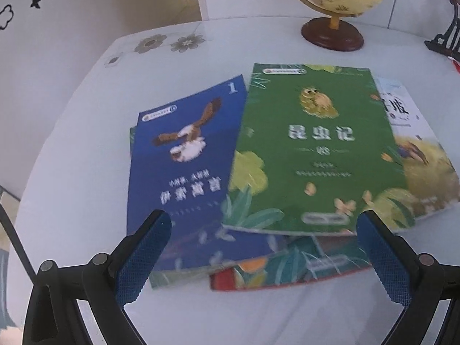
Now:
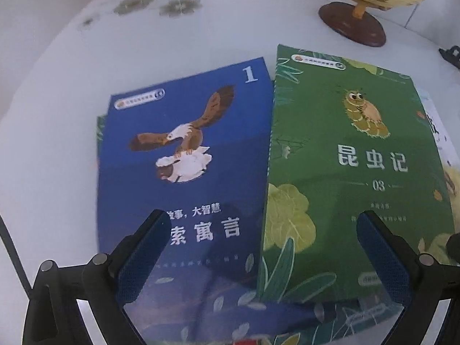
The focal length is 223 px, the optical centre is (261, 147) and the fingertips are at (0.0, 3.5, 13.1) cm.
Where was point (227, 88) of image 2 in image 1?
[217, 99]
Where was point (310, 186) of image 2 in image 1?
[265, 152]
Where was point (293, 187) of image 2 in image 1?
[252, 153]
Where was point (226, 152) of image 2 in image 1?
[215, 138]
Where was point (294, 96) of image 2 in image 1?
[261, 97]
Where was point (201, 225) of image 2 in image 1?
[195, 185]
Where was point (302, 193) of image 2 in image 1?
[259, 157]
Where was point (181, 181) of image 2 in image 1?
[186, 160]
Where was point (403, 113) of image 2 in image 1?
[355, 98]
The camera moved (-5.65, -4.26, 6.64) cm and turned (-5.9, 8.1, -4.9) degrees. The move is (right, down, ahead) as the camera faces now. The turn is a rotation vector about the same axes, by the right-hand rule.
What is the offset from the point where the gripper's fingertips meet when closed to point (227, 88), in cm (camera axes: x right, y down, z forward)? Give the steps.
Match in image 1: (217, 99)
Lens distortion: small
Without the rotation = (217, 99) rotated by (5.9, -8.1, 4.9) degrees = (187, 67)
Shift in x = 187 - 227 = -40 px
Pixels from centre = 187 - 261 = -74 px
Depth = (focal length * move right - pixels from centre * move ahead) / shift = (223 * (-5.65) - (-74) * 6.64) / (-40) = (-1259.95 - (-491.36)) / (-40) = -768.59 / (-40) = 19.2 cm
Right of the camera: about -3.1 cm
Down from the camera: about -5.3 cm
From the fingertips = (right, down, depth) - fingertips = (-3.1, -5.3, 19.2) - (0.0, 3.5, 13.1) = (-3.1, -8.8, 6.1) cm
Between the fingers? no
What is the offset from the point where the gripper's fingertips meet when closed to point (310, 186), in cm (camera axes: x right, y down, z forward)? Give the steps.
Match in image 1: (265, 152)
Lens distortion: small
Without the rotation = (265, 152) rotated by (5.9, -8.1, 4.9) degrees = (234, 128)
Shift in x = 234 - 310 = -76 px
Pixels from centre = 234 - 261 = -27 px
Depth = (focal length * move right - pixels from centre * move ahead) / shift = (223 * (-5.65) - (-27) * 6.64) / (-76) = (-1259.95 - (-179.28)) / (-76) = -1080.67 / (-76) = 14.2 cm
Right of the camera = (x - centre x) * depth / focal length = (310 - 261) * 14.2 / 223 = 3.1 cm
Down from the camera = (y - centre y) * depth / focal length = (186 - 147) * 14.2 / 223 = 2.5 cm
From the fingertips = (right, down, depth) - fingertips = (3.1, 2.5, 14.2) - (0.0, 3.5, 13.1) = (3.1, -1.0, 1.1) cm
Between the fingers? maybe
